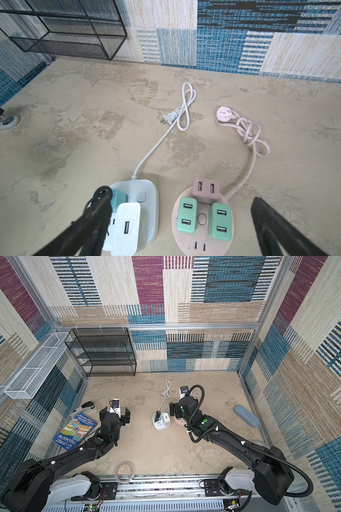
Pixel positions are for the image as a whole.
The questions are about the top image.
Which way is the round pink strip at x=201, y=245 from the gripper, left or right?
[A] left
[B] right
B
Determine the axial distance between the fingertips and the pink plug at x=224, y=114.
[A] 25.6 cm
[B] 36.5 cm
A
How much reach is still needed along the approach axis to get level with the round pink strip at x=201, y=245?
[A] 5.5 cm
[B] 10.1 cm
A
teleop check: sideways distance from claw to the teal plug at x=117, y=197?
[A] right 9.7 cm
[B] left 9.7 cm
B
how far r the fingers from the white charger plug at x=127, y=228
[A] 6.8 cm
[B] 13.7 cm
B
